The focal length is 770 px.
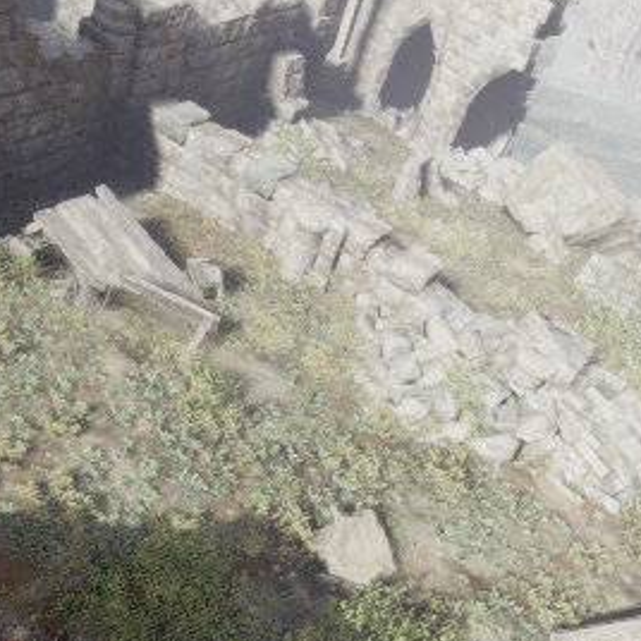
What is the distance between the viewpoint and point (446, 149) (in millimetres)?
23403

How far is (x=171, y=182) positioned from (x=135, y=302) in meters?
4.13

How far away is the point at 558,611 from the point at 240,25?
46.0 feet

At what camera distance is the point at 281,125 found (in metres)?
20.2

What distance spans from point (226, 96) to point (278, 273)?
20.5ft

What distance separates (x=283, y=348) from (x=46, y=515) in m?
5.33

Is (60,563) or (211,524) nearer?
(60,563)

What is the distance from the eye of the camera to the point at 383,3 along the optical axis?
2356 cm

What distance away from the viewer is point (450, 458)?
11.7 meters

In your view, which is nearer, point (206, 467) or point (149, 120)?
point (206, 467)

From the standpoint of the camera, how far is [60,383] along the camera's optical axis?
1094cm

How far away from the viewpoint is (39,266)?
13.2 metres

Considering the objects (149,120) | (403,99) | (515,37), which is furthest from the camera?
(403,99)

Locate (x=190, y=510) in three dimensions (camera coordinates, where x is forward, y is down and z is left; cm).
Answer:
(951, 248, 170)

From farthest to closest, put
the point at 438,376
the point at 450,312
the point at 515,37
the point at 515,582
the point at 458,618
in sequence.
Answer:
the point at 515,37
the point at 450,312
the point at 438,376
the point at 515,582
the point at 458,618

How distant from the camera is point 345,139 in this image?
2136 centimetres

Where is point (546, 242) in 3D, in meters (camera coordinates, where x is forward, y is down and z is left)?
(18.59, -1.64, -5.07)

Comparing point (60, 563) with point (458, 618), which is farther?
point (458, 618)

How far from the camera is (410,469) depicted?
1141 cm

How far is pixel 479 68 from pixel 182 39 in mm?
9387

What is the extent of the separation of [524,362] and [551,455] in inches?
61.1

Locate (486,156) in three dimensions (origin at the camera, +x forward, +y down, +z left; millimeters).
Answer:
(23092, -4465, -4560)

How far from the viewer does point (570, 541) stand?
36.7ft
